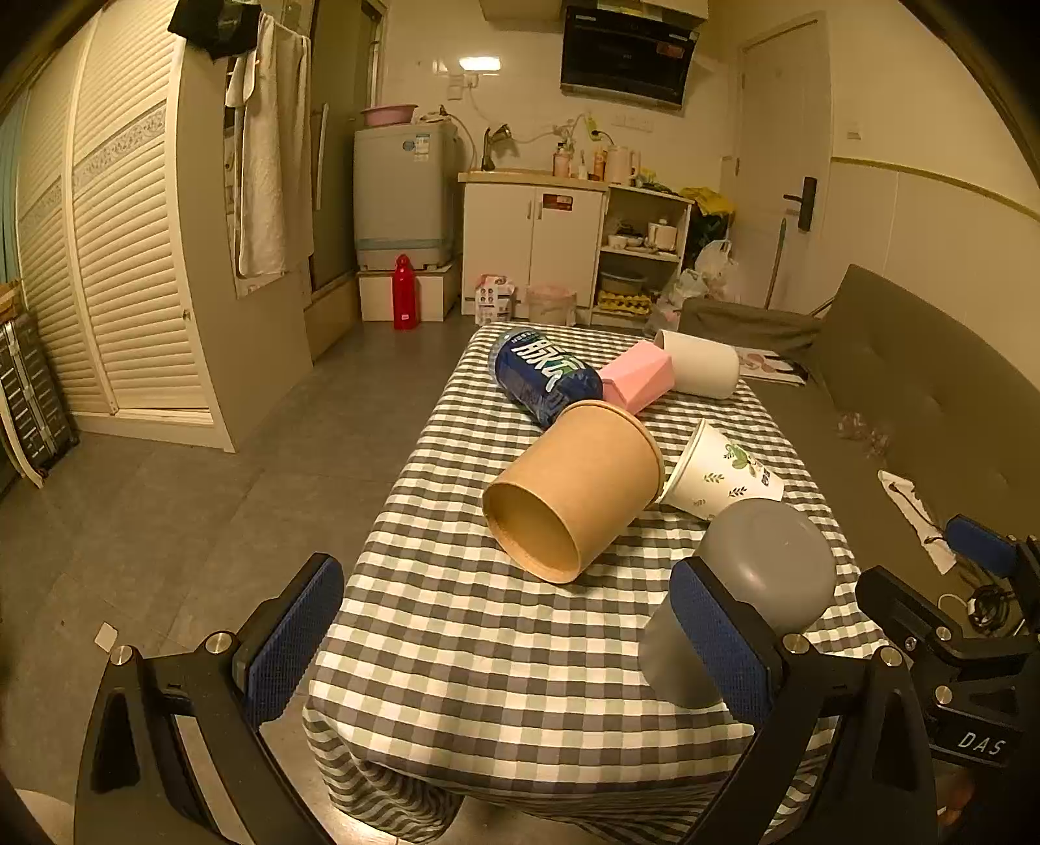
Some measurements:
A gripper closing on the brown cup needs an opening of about 7.2 centimetres.
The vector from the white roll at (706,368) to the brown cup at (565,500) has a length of 31.5 centimetres.
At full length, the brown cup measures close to 11.6 centimetres.
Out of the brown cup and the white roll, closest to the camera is the brown cup.
